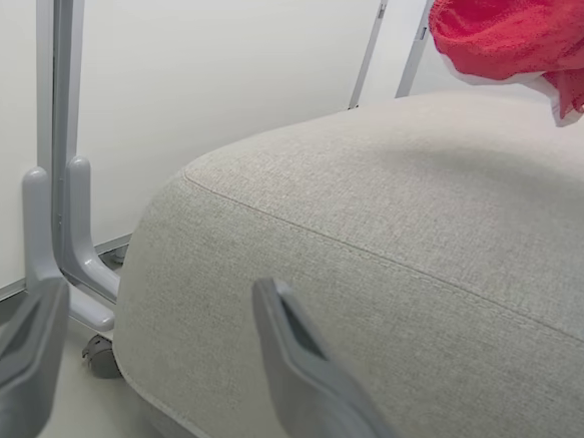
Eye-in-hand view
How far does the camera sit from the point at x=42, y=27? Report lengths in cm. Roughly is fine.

53

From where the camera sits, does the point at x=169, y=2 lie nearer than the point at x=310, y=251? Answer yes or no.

no

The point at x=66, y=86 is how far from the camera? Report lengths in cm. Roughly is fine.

59

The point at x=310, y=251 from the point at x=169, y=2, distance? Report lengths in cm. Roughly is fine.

52

